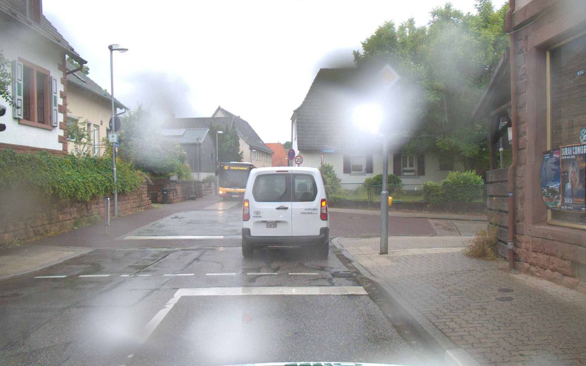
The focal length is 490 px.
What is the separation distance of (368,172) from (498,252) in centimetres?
2549

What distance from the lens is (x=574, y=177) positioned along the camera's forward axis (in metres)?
6.49

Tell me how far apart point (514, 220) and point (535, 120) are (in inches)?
55.6

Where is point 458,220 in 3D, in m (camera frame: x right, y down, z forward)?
(6.63, 1.57, 20.26)

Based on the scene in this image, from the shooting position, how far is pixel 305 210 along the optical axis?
31.5ft

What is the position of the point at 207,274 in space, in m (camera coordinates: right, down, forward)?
(-1.54, 1.54, 8.41)

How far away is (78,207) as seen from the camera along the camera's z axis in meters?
15.7

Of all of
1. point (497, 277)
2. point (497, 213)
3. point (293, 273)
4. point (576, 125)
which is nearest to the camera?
point (576, 125)

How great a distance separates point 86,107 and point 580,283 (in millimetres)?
29178

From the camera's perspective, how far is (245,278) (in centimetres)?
790

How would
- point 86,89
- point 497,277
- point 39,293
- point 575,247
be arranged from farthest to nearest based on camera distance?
point 86,89
point 39,293
point 497,277
point 575,247

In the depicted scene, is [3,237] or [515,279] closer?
[515,279]

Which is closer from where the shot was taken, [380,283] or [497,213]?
[380,283]

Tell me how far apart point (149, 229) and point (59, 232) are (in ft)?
8.45

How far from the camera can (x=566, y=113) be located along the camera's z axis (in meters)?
6.81

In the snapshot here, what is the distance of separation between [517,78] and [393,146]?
2699cm

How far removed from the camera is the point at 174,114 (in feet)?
216

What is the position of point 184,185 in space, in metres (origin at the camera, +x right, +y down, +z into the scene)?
(-8.16, 0.37, 35.51)

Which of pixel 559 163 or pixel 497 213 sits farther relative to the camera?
pixel 497 213

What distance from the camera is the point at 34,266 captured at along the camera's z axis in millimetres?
9426

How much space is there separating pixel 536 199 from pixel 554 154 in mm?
642

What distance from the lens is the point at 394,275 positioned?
309 inches

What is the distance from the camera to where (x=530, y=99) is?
7.23 metres
